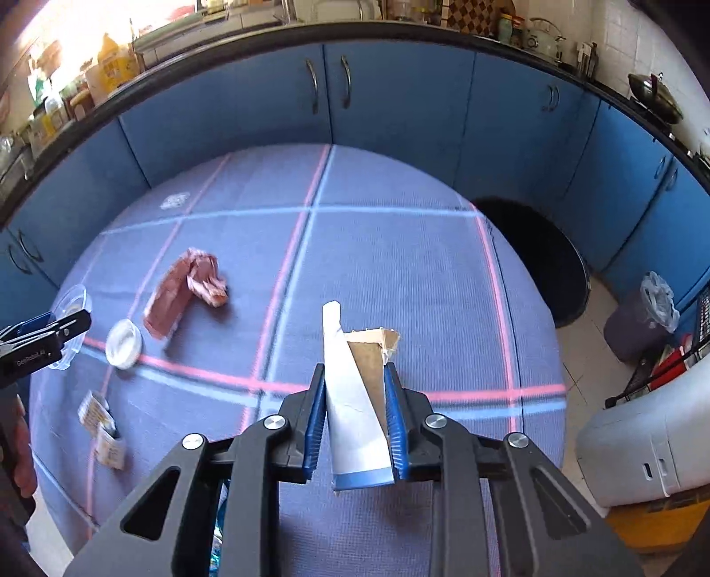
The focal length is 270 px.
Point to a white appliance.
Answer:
[644, 453]

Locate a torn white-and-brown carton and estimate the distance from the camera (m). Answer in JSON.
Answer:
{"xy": [355, 417], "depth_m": 0.093}

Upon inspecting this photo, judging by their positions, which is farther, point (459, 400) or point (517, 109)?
point (517, 109)

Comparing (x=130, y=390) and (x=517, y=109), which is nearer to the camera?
(x=130, y=390)

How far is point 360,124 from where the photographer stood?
478 millimetres

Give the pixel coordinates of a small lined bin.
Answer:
(644, 315)

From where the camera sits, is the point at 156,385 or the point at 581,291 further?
the point at 581,291

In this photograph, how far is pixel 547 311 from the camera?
0.559 feet

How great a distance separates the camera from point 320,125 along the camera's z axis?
44.7cm

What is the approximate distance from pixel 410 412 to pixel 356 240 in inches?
6.28

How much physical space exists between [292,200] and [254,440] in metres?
0.233

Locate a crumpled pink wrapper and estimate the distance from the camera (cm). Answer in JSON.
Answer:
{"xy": [187, 288], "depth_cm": 18.5}

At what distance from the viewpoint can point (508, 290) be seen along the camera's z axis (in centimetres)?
18.3

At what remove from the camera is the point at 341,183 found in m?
0.262

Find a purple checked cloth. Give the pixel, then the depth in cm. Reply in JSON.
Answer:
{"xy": [400, 266], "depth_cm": 20.0}

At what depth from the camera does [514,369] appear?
151 mm

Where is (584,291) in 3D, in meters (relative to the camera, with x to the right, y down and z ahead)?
(0.305, -0.013, 0.268)

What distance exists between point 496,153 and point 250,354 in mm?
885

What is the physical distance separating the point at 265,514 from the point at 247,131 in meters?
0.525

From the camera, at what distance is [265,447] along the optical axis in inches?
2.51

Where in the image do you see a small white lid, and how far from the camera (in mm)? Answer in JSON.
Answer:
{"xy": [124, 344], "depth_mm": 170}

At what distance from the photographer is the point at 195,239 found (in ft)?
0.760

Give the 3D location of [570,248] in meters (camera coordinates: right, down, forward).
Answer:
(0.323, -0.080, 0.310)
